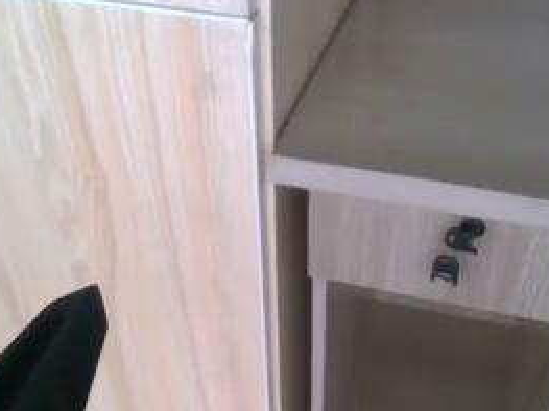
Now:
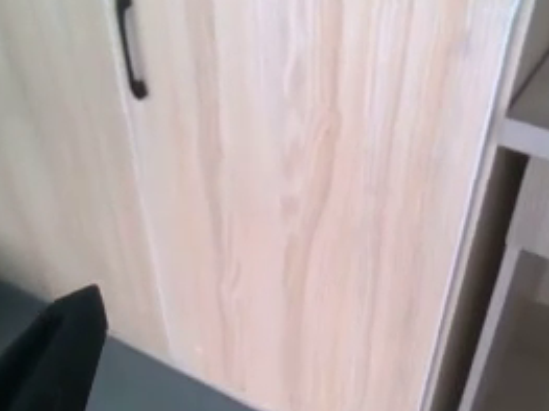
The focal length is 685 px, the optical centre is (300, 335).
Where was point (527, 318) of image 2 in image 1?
[371, 320]
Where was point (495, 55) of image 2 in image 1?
[244, 93]
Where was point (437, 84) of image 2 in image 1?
[194, 129]
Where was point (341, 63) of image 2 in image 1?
[88, 119]
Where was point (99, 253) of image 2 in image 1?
out of view
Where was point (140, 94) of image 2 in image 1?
out of view
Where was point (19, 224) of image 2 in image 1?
out of view
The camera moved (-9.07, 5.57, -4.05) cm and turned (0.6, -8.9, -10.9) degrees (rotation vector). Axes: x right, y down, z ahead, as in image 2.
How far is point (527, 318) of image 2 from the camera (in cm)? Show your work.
In image 1: (371, 320)
Lens distortion: small
Corrected for the turn = (371, 320) rotated by (-0.6, 8.9, 10.9) degrees = (481, 351)
Parallax in x = 481 - 527 = -46 px
Pixels from centre = 481 - 300 = 181 px
Depth = (focal length · move right - pixels from centre · move ahead) / parallax = (685 · (-9.07) - 181 · (-4.05)) / (-46) = (-6212.95 - (-733.05)) / (-46) = -5479.9 / (-46) = 119.1 cm
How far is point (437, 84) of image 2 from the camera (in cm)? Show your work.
In image 1: (194, 129)
Lens distortion: small
Corrected for the turn = (194, 129) rotated by (-0.6, 8.9, 10.9) degrees = (340, 132)
Parallax in x = 340 - 437 = -97 px
Pixels from centre = 340 - 300 = 40 px
Depth = (focal length · move right - pixels from centre · move ahead) / parallax = (685 · (-9.07) - 40 · (-4.05)) / (-97) = (-6212.95 - (-162)) / (-97) = -6050.95 / (-97) = 62.4 cm
